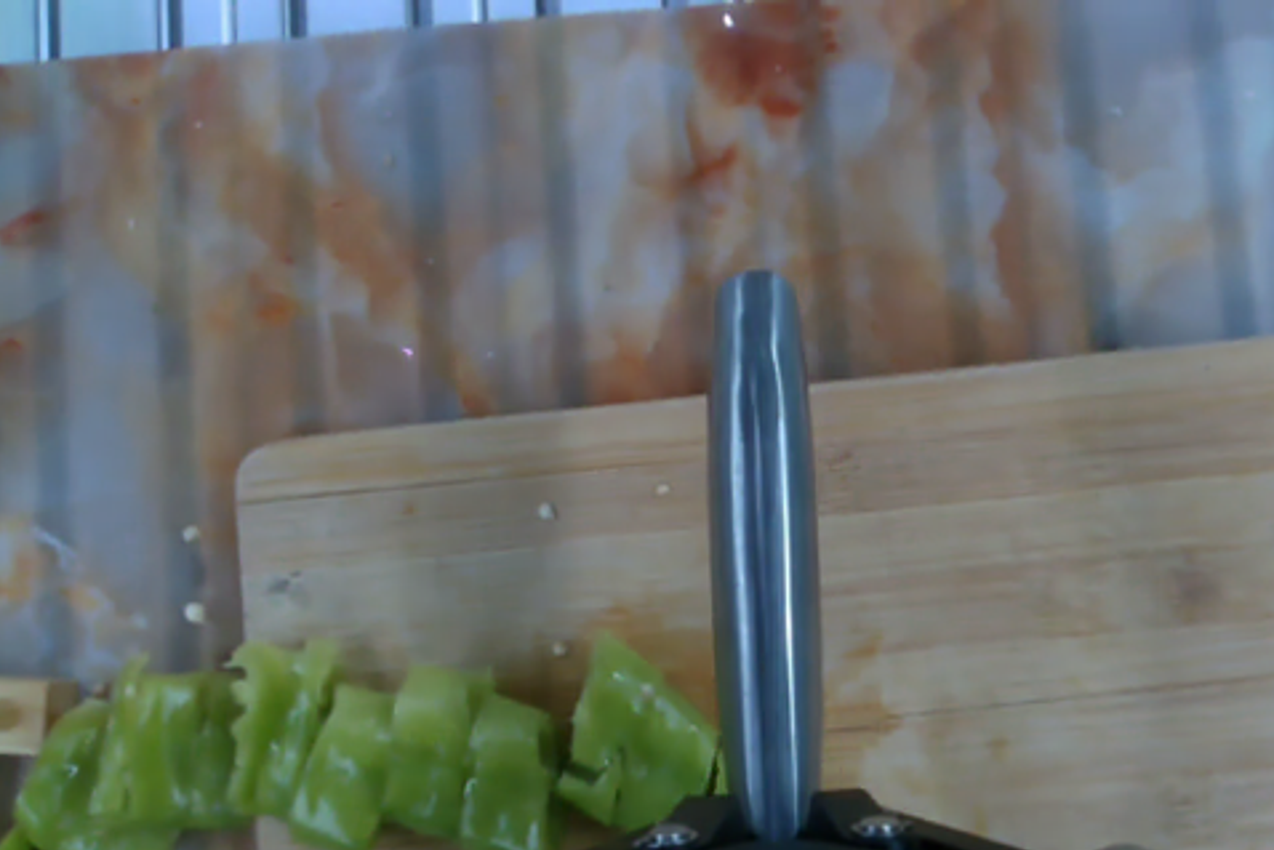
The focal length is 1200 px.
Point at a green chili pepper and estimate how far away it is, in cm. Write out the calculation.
Location: (339, 795)
Opposite edges: (324, 847), (375, 693)
Apparent size = √((375 - 324)² + (847 - 693)²) = 162 px
Real size ≈ 4.2 cm
Distance = focal length · real size / apparent size = 1200 · 4.2 / 162 = 31.1 cm
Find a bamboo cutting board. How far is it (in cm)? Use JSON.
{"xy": [1134, 547], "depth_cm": 33.9}
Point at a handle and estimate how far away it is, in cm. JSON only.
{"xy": [760, 608], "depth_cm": 14.9}
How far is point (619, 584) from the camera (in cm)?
34.4
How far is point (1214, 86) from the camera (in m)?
0.368
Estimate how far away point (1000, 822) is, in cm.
33.4
